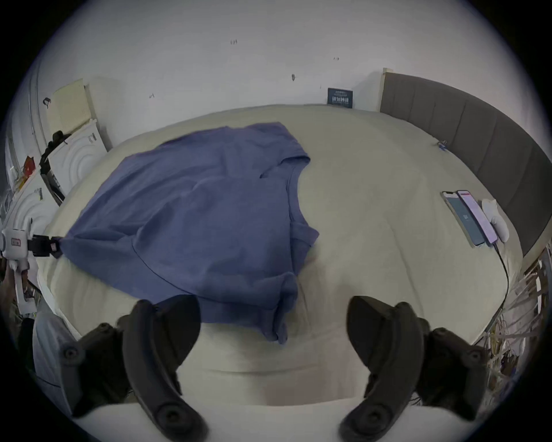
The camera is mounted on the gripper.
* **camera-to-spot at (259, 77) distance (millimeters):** 731
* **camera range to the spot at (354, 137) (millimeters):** 377
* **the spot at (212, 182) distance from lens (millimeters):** 238
